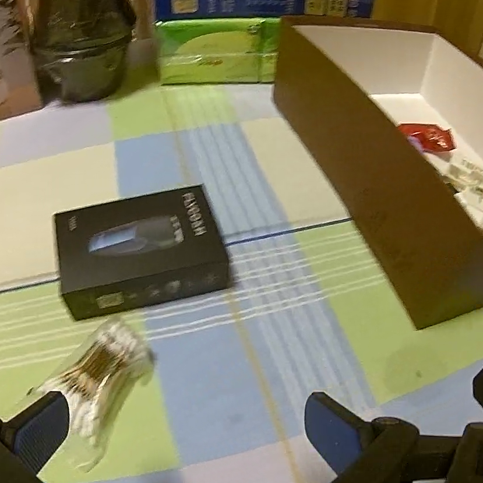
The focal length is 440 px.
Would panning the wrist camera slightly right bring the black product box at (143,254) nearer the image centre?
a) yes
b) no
b
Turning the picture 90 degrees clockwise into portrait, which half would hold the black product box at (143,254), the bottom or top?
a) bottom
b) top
b
